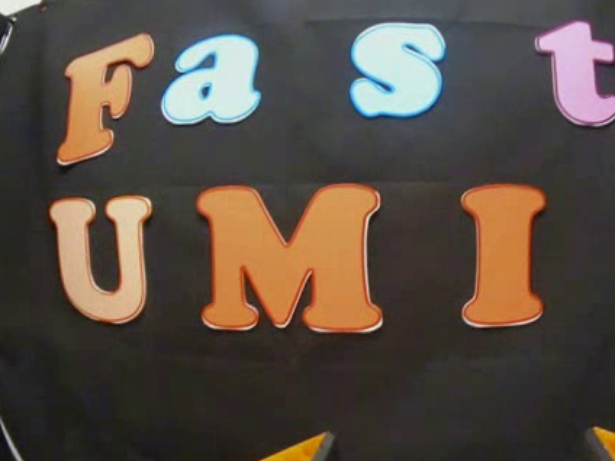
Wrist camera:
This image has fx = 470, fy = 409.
Could you estimate how far pixel (153, 286) is from the camera in inches? Answer: 37.0
Could you estimate how far pixel (398, 425) is from the camera in inches? Answer: 32.8
Could you estimate how far pixel (477, 413) is from the camera in inches? Answer: 31.7
